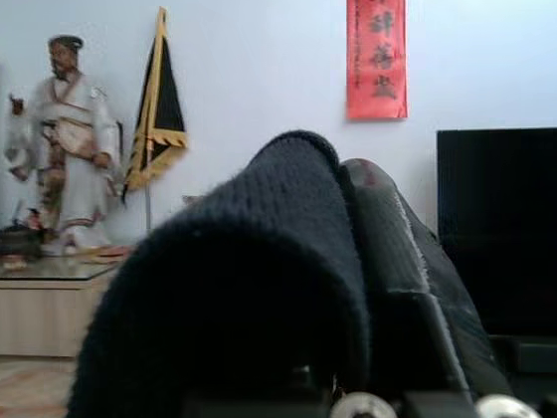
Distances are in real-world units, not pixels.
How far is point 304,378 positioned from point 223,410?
0.016 m

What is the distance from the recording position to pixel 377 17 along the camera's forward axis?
1333mm

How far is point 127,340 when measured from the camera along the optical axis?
0.069 metres

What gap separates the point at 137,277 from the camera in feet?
0.226

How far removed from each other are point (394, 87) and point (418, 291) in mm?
1382

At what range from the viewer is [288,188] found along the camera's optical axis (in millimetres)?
91

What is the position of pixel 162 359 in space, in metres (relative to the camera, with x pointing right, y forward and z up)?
(-0.021, 0.072, -0.027)

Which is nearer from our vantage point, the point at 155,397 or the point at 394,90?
the point at 155,397

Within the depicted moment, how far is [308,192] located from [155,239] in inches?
1.50

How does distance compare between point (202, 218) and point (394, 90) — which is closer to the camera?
point (202, 218)

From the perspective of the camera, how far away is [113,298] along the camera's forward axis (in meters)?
0.069

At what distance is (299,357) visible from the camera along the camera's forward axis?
6.9 centimetres

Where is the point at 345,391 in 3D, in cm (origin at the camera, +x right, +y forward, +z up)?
(1.1, 6.8, -3.0)

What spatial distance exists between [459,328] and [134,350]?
0.059m

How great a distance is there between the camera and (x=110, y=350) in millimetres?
69

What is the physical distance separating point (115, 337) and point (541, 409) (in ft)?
0.223

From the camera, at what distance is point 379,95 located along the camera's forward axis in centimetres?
134.6

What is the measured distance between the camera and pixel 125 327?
69 mm

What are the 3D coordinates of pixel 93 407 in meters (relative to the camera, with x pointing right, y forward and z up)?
(-0.031, 0.068, -0.033)

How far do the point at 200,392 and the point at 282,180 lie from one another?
5.1cm
